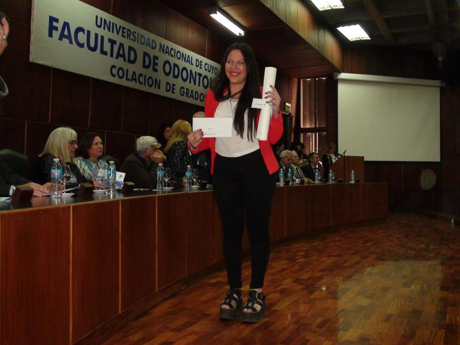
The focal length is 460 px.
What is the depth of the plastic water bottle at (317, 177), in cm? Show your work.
Edges: (317, 169), (317, 184)
Actual size ~ 20.9 cm
Size in the image = 184 - 169 = 15 px
Distance from the camera = focal length * actual size / size in the image = 460 * 20.9 / 15 = 640.9 cm
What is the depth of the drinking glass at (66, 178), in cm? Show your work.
Edges: (67, 163), (66, 189)
Actual size ~ 13.4 cm
Size in the image = sqrt((67 - 66)**2 + (189 - 163)**2) = 26 px
Distance from the camera = focal length * actual size / size in the image = 460 * 13.4 / 26 = 237.1 cm
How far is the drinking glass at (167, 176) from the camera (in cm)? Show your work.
Edges: (167, 167), (167, 187)
Actual size ~ 13.8 cm
Size in the image = 187 - 167 = 20 px
Distance from the camera = focal length * actual size / size in the image = 460 * 13.8 / 20 = 317.4 cm
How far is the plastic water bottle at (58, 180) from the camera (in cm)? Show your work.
Edges: (57, 158), (57, 197)
Actual size ~ 17.2 cm
Size in the image = 197 - 158 = 39 px
Distance from the camera = focal length * actual size / size in the image = 460 * 17.2 / 39 = 202.9 cm
